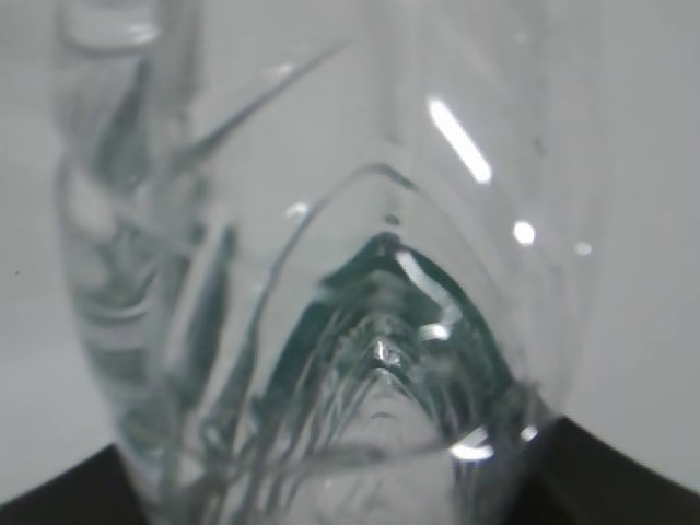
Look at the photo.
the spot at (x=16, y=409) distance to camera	252 millimetres
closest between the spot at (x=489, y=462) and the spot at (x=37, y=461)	the spot at (x=489, y=462)
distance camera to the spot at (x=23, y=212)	234 millimetres
